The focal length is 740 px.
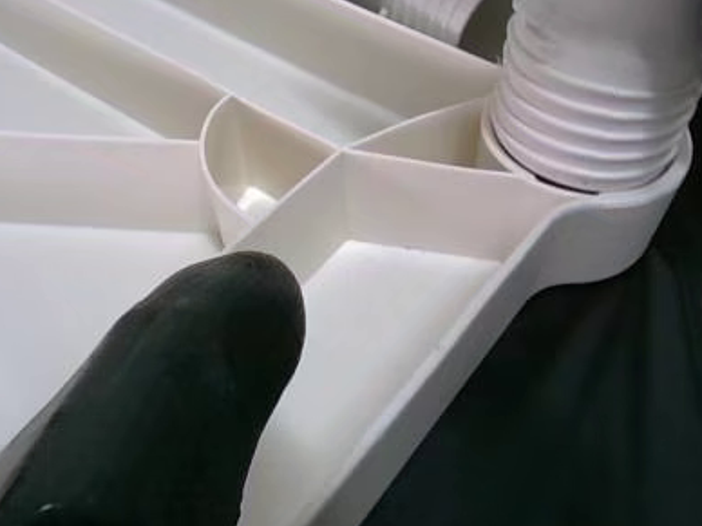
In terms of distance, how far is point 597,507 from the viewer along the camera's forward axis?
172 millimetres

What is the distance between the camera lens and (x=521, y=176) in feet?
0.618

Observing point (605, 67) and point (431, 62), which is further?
point (431, 62)

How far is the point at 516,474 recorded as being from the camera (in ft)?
0.590

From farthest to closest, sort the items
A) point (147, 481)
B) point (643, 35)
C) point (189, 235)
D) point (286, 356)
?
point (189, 235), point (643, 35), point (286, 356), point (147, 481)

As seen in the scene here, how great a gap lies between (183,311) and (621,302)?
0.164 meters

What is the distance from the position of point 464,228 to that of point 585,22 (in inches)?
2.57

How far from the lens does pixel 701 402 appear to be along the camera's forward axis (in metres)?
0.188

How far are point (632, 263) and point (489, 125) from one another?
2.45 inches

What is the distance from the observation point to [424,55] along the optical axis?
9.09 inches

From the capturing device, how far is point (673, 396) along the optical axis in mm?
189

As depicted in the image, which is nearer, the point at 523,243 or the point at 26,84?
the point at 523,243

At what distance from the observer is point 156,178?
0.666 feet

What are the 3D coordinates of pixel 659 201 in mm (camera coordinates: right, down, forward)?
(86, -17, 195)

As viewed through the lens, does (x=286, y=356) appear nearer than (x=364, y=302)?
Yes

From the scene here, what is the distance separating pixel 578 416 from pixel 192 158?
0.403 ft

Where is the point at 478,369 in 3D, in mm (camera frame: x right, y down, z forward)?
(35, 29, 200)

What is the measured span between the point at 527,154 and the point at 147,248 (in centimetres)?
10.7

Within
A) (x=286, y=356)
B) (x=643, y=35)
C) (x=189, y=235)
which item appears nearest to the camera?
(x=286, y=356)

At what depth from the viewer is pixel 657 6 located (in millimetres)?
147

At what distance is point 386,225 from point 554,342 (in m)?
0.058

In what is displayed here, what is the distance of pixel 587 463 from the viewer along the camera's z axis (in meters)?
0.180

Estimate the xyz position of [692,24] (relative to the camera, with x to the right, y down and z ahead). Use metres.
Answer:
(0.075, -0.053, 0.152)
